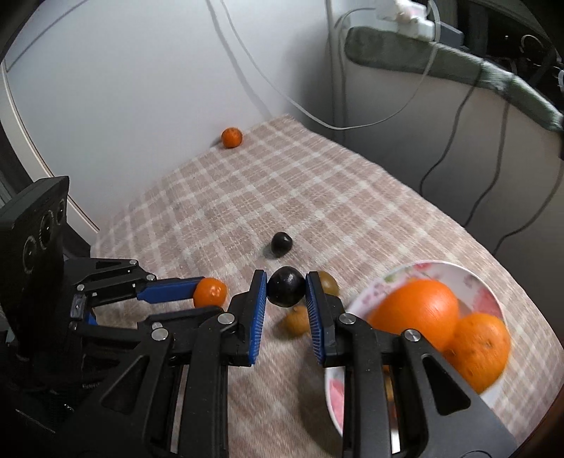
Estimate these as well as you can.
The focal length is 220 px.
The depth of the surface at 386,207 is 24.5 cm.
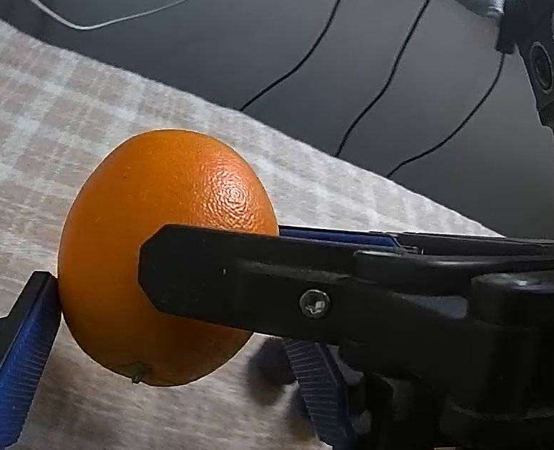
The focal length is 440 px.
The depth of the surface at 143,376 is 10.2 cm.
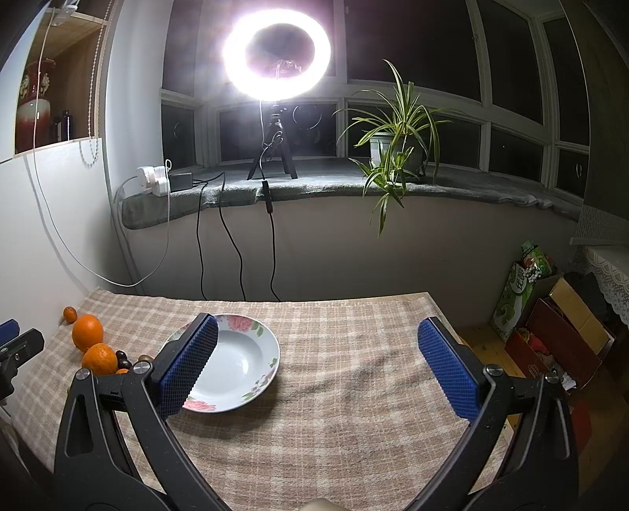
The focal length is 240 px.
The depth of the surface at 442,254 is 55.4 cm.
